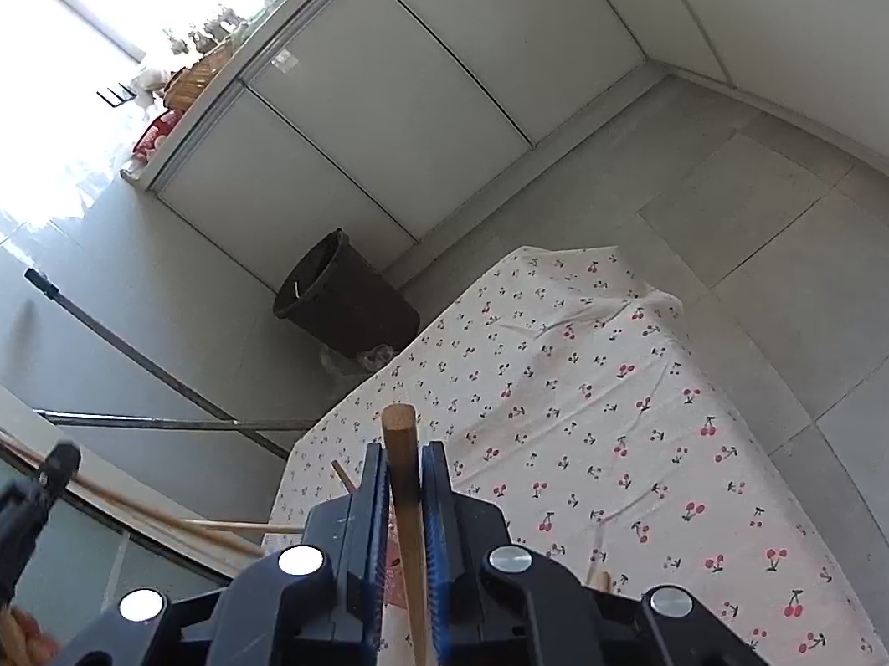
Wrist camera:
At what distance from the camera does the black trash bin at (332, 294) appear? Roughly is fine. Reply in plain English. Its depth is about 1155 millimetres.
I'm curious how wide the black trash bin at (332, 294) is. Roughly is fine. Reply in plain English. It measures about 215 millimetres.
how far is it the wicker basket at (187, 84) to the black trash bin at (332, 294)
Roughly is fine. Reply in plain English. Around 728 millimetres, point to point.
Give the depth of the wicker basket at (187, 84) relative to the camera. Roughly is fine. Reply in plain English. 1194 millimetres, roughly.
